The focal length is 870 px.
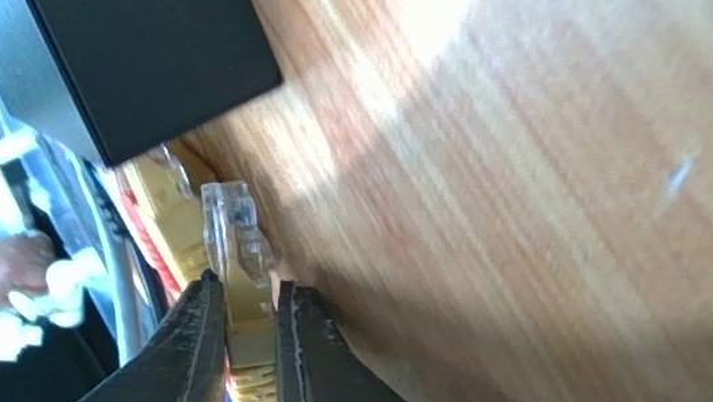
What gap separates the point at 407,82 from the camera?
8.2cm

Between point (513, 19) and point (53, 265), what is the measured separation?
1063mm

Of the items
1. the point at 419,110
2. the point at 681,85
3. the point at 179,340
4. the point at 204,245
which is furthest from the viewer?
the point at 204,245

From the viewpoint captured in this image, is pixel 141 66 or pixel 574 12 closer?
pixel 574 12

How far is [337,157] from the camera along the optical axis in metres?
0.11

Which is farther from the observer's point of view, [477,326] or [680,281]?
[477,326]

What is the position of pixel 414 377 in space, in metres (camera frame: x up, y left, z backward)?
(-0.024, -0.008, -0.121)

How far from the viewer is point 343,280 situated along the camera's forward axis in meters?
0.13

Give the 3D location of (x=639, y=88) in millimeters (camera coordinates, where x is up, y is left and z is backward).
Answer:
(7, -17, -56)

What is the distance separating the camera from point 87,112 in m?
0.10

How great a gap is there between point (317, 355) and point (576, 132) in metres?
0.05

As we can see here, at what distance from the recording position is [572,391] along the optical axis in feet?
0.27

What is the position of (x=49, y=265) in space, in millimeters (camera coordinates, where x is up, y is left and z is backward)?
(-81, 385, -1045)

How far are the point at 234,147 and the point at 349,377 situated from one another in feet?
0.19

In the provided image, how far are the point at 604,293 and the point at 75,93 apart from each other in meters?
0.06

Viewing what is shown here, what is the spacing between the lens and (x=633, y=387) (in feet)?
0.24

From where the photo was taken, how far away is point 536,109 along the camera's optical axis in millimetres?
67

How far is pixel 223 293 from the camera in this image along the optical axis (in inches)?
5.49

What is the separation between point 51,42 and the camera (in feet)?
0.32

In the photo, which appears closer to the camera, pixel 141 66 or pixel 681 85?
pixel 681 85

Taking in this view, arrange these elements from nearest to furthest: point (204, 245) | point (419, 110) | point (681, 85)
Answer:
point (681, 85) < point (419, 110) < point (204, 245)

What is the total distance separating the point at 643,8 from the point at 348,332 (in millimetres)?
94

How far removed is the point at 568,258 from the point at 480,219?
12 mm
